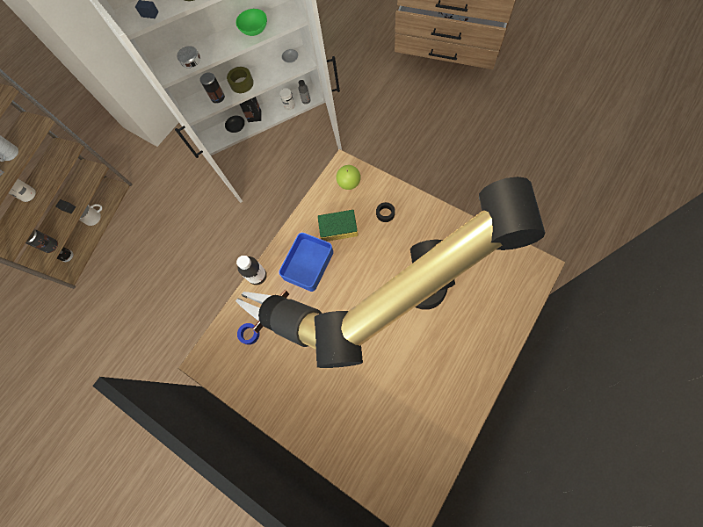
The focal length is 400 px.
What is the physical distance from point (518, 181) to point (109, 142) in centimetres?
221.7

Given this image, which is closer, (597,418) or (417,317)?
(597,418)

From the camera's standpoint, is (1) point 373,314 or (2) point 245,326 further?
(2) point 245,326

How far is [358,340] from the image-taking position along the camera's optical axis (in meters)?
0.660

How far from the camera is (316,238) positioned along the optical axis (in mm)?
1000

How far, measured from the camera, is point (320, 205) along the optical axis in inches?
42.22

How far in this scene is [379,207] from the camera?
3.397 ft

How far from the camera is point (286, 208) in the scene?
1.895m

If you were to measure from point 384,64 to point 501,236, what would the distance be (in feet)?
6.129

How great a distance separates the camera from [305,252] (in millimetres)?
1028

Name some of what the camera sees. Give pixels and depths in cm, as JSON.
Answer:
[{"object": "sponge", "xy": [337, 226], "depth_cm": 100.9}, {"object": "tray", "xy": [307, 262], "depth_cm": 101.8}, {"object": "bottle", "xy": [251, 270], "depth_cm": 93.5}]

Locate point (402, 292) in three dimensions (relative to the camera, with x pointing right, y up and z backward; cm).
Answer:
(7.9, -4.5, -62.9)

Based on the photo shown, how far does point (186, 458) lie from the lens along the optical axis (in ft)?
2.240

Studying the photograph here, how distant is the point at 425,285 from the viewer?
0.621 metres

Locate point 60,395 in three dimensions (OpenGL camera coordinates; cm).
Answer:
(-122.8, -55.8, -168.6)

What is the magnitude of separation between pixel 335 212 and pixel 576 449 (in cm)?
70.2

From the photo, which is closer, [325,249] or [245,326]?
[245,326]

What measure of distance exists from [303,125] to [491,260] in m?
1.404
